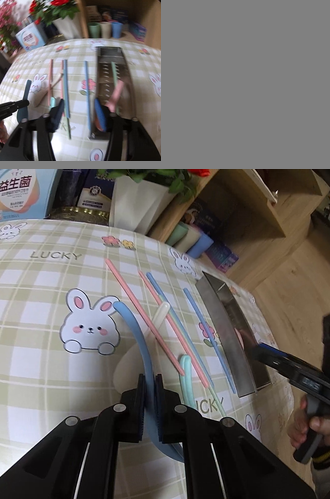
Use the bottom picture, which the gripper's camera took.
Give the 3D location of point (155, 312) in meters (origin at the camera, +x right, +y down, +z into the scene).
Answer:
(-0.014, -0.033, 0.234)

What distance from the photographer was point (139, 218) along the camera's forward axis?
0.320 m

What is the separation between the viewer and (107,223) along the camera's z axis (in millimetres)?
382

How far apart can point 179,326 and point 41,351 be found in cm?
19.6

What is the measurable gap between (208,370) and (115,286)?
191 millimetres

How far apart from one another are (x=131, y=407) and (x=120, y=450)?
3.14 inches

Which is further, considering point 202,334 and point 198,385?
point 202,334

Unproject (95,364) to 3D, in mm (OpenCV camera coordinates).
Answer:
(-70, 32, 147)

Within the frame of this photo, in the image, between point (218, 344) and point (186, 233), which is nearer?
point (218, 344)

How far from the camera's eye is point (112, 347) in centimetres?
16.7

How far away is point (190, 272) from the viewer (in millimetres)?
390

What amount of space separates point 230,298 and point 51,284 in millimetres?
380

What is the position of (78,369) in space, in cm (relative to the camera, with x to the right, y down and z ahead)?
(-8.4, 3.5, 13.4)

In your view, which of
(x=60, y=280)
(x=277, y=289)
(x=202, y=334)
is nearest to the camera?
(x=60, y=280)

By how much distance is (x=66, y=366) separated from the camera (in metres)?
0.128

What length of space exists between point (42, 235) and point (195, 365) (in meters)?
0.374

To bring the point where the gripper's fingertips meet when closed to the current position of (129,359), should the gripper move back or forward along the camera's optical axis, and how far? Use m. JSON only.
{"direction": "forward", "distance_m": 0.037}

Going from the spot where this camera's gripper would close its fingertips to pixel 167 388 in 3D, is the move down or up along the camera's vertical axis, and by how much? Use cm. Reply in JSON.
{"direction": "down", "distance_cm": 2.7}

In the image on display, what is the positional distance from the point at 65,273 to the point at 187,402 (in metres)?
0.244

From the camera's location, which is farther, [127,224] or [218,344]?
[127,224]

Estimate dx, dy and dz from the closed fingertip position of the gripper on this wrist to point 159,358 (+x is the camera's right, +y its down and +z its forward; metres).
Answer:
(0.007, -0.007, 0.066)

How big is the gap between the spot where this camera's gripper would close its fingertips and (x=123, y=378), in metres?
0.038

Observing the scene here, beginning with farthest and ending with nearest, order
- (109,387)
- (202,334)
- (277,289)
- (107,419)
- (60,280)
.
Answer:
(277,289)
(202,334)
(60,280)
(109,387)
(107,419)

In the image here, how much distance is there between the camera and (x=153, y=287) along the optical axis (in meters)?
0.266

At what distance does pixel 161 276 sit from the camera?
0.299m

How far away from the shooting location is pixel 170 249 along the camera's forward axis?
1.252 ft

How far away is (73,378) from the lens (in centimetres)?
12.7
